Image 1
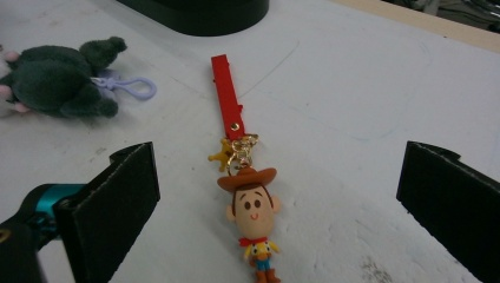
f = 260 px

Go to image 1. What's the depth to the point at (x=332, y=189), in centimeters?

18.6 cm.

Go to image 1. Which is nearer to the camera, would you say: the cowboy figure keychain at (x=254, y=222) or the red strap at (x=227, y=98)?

The cowboy figure keychain.

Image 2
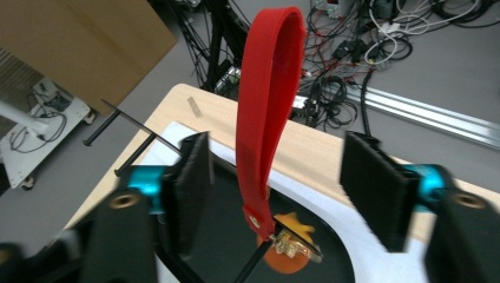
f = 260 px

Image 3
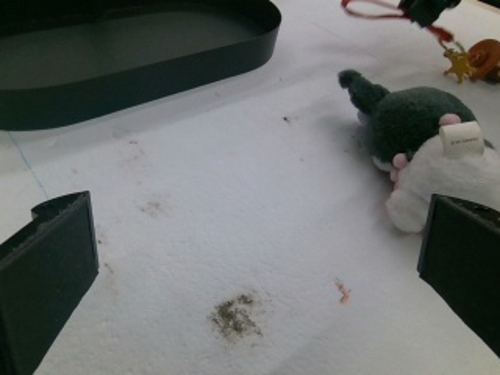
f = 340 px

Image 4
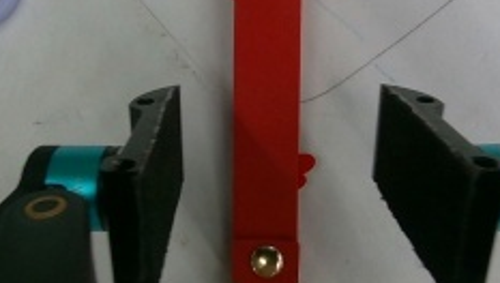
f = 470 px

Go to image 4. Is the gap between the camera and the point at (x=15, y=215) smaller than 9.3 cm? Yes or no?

Yes.

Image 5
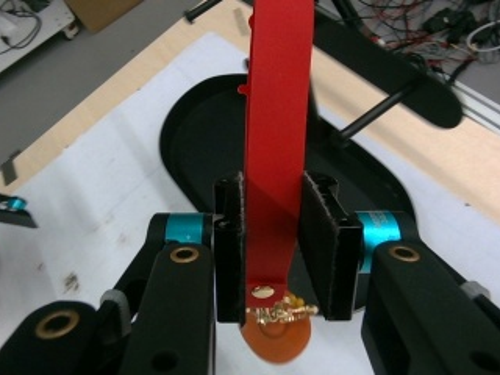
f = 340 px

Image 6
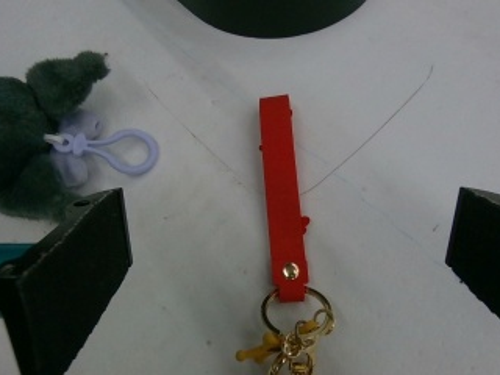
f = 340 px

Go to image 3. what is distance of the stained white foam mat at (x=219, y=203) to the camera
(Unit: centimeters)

19.6 cm.

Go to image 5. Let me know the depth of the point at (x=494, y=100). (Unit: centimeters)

98.6 cm.

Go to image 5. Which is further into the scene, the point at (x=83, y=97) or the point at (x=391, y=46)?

The point at (x=83, y=97).

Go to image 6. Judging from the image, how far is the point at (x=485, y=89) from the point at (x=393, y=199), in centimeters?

8.9 cm.

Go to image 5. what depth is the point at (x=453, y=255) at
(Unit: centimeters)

28.4 cm.

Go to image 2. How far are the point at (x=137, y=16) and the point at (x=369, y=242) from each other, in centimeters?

174.5 cm.

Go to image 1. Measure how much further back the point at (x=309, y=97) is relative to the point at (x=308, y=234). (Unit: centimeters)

7.5 cm.

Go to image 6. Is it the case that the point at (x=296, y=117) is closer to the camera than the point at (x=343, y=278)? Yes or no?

No.

